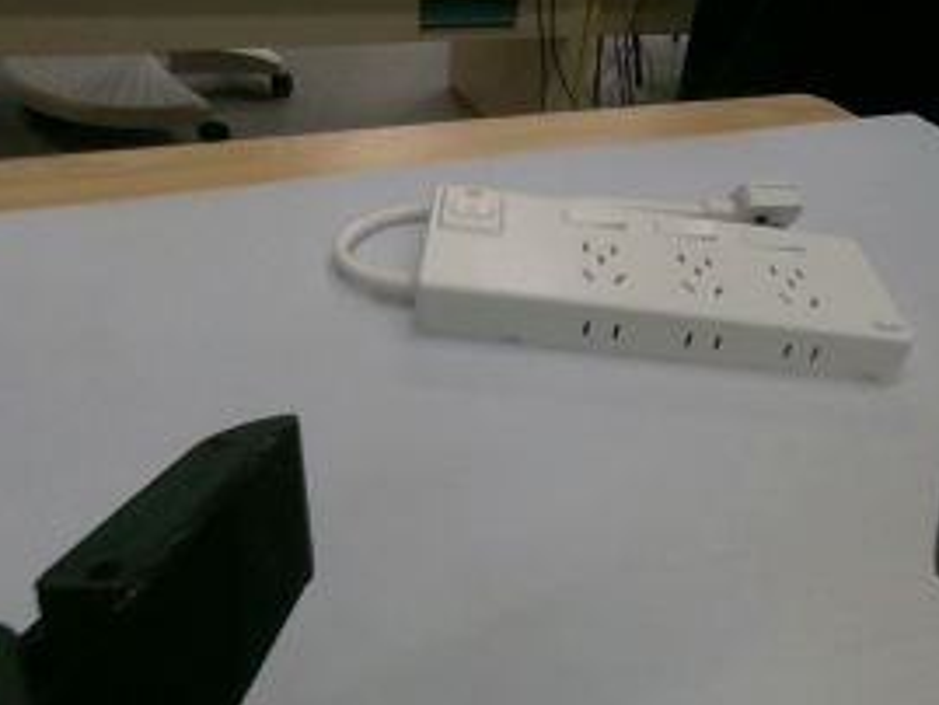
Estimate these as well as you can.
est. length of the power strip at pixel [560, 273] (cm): 21.0
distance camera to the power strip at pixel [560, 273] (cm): 31.9
